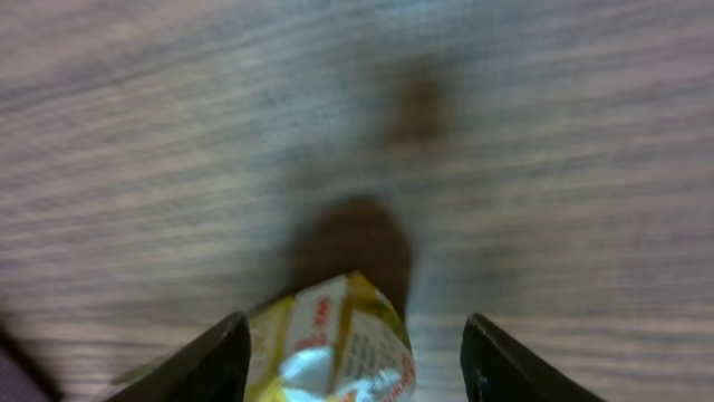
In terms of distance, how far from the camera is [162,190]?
13.0cm

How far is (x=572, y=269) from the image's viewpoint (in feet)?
0.417

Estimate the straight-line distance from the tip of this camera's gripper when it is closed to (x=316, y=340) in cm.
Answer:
1.7

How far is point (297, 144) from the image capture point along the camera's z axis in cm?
12.1

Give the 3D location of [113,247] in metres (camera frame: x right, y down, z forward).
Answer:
(-0.094, 0.019, 0.140)

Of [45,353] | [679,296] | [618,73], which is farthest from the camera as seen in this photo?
[45,353]

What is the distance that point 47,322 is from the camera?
15.5 cm

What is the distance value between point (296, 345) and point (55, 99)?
0.381ft

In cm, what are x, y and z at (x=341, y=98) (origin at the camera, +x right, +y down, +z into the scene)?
(-0.4, -3.2, 11.5)

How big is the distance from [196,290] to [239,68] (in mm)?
87

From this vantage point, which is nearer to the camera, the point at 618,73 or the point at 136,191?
the point at 618,73

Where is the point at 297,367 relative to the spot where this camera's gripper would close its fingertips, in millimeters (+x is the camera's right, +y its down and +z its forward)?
(-16, 13, 7)

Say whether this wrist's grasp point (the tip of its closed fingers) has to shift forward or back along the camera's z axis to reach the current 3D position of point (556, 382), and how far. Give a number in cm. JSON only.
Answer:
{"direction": "back", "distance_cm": 3.5}

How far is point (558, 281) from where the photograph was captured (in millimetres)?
129

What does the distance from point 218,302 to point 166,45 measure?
95mm

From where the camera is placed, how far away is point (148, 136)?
0.408 feet

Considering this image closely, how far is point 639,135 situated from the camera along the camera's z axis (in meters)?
0.111

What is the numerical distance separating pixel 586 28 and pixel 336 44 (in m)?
0.073

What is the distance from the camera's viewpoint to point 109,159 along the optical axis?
0.128 metres

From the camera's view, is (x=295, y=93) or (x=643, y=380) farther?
(x=643, y=380)

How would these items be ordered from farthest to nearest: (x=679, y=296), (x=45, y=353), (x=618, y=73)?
(x=45, y=353), (x=679, y=296), (x=618, y=73)

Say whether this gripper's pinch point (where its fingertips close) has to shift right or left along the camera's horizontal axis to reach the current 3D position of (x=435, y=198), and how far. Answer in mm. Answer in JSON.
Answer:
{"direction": "right", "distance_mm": 28}

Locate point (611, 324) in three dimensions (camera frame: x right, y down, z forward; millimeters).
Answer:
(96, 46, 133)

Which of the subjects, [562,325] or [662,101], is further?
[562,325]

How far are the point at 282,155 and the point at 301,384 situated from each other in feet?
0.231

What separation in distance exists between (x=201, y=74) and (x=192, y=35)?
0.038 ft

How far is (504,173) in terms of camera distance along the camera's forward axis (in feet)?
0.389
